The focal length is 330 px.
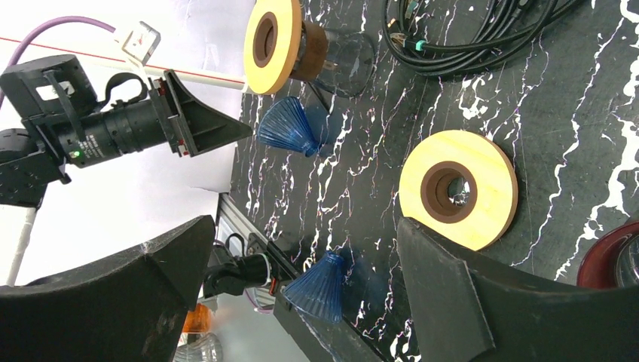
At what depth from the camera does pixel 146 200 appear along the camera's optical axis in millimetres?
773

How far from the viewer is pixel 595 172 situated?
0.246m

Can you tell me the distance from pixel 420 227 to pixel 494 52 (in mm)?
262

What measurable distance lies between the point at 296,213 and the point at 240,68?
418mm

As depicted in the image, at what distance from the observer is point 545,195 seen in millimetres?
273

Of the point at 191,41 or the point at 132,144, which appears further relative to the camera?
the point at 191,41

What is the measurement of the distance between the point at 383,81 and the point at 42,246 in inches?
30.13

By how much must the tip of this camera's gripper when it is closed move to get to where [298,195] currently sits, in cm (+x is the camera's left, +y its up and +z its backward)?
(3.0, -0.2, -42.9)

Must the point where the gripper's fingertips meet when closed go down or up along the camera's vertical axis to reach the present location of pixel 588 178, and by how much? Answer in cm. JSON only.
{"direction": "up", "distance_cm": 2.2}

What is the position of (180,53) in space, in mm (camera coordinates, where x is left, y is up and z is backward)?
(304, 284, -707)

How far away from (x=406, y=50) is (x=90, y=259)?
2.624 ft

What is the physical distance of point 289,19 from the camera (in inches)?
12.90

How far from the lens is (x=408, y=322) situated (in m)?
0.388

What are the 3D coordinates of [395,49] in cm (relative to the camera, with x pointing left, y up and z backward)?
(-8.4, 15.0, -36.1)

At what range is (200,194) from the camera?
843 millimetres

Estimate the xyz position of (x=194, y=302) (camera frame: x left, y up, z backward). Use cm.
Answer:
(4.9, -4.6, -12.6)

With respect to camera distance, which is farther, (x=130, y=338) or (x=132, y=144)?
(x=132, y=144)

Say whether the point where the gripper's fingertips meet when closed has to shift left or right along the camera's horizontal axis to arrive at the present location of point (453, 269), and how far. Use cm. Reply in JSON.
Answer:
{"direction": "right", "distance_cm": 4.4}

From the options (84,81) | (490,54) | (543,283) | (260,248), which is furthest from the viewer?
(260,248)

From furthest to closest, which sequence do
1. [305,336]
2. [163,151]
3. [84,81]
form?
[163,151] > [305,336] > [84,81]

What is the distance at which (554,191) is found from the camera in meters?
0.268

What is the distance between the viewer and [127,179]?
2.413ft

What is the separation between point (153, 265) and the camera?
0.094 metres

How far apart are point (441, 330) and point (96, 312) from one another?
91 mm

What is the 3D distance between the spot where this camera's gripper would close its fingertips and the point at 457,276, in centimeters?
7.7

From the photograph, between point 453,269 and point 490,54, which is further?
point 490,54
